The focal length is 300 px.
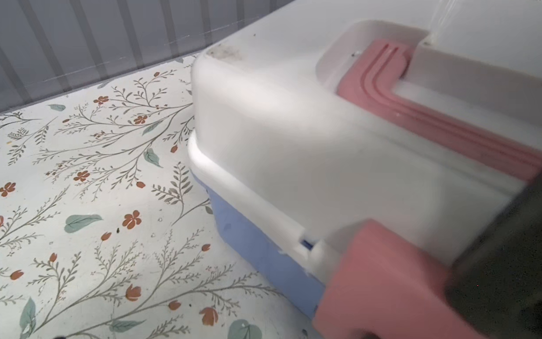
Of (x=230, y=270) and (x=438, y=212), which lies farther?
(x=230, y=270)

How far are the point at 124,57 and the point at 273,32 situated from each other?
1.177ft

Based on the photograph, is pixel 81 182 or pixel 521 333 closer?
pixel 521 333

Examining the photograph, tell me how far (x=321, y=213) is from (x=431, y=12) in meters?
0.105

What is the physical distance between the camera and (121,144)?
0.289 metres

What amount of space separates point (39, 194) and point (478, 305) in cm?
31.0

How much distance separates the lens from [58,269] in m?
0.195

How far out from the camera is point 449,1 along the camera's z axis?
0.163 meters

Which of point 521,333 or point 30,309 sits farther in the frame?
point 30,309

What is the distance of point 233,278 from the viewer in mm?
199

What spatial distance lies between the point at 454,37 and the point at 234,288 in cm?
16.6

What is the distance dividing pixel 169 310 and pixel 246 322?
0.051m

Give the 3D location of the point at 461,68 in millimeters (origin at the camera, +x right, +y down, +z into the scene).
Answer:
(69, -35, 129)

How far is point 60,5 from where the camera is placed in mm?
338

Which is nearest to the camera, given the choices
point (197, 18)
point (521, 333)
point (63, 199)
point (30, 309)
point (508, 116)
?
point (521, 333)

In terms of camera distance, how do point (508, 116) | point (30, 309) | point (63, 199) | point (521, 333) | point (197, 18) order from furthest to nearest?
point (197, 18), point (63, 199), point (30, 309), point (508, 116), point (521, 333)

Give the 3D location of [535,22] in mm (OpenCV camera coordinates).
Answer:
(103, -55, 145)

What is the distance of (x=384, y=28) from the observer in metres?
0.151

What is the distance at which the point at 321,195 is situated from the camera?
0.373ft

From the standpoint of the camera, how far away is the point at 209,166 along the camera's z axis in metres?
0.154

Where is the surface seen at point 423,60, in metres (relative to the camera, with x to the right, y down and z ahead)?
(0.059, -0.040, 0.136)

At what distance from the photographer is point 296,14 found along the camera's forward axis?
6.31 inches

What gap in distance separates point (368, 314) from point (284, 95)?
74mm
